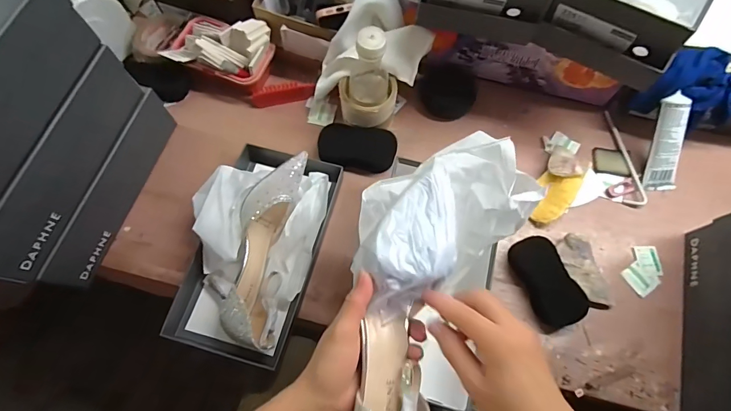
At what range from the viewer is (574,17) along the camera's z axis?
493mm

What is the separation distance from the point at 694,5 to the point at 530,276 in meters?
0.378

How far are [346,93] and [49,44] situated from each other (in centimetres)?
36.0

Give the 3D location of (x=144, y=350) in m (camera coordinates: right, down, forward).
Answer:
(-0.656, 0.431, 1.160)

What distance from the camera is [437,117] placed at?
2.200 feet

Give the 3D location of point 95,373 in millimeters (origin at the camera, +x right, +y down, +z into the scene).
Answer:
(-793, 494, 1145)

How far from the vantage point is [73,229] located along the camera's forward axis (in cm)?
52.0

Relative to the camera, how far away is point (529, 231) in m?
0.598

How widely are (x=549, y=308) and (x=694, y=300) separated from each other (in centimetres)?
20.0

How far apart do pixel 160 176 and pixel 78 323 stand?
0.765 meters

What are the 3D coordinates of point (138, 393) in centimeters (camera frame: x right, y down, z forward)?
(-67.8, 56.1, 116.2)

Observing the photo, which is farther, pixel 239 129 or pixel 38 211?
pixel 239 129

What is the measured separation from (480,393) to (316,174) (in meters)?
0.390

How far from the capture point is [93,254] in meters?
0.564

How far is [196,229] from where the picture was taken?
0.521 m

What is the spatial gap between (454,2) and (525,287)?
404 mm

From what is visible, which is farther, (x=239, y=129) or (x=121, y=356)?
(x=121, y=356)

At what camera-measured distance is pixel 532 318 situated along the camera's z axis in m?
0.549

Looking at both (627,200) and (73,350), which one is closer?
(627,200)

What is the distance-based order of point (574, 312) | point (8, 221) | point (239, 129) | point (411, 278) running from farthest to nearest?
point (239, 129) → point (574, 312) → point (8, 221) → point (411, 278)

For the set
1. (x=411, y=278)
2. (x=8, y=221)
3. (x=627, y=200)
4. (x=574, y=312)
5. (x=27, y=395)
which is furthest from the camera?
(x=27, y=395)

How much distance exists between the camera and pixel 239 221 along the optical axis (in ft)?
1.770

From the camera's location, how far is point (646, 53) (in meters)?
0.483
